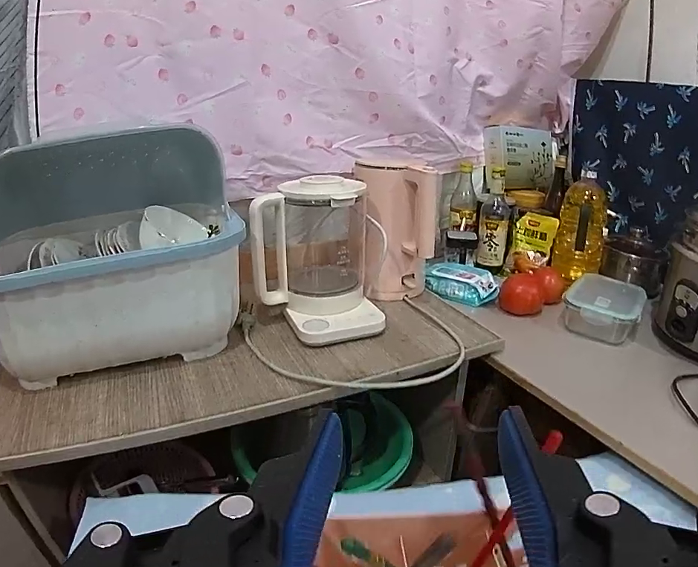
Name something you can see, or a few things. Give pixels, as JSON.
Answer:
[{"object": "green handle", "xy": [369, 556]}]

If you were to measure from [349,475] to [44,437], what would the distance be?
55.9 cm

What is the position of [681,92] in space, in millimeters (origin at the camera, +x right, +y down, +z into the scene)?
(751, -463, 790)

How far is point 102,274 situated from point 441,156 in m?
0.782

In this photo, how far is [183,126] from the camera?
0.607m

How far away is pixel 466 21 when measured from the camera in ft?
2.991

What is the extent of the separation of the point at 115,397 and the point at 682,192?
120.0 cm

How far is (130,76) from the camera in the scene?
657 mm

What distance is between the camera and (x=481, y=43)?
3.103 ft

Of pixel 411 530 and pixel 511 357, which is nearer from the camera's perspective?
pixel 411 530

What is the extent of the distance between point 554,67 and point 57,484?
1.421 meters

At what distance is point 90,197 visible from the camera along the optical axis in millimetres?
669

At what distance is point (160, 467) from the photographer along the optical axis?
2.482ft

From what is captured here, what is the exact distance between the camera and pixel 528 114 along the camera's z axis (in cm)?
110.0

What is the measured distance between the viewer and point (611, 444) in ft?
1.612

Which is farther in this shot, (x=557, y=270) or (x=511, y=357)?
(x=557, y=270)

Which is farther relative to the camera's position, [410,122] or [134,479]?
[410,122]

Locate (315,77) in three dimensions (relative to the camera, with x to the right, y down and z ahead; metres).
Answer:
(-0.073, -0.386, 0.801)
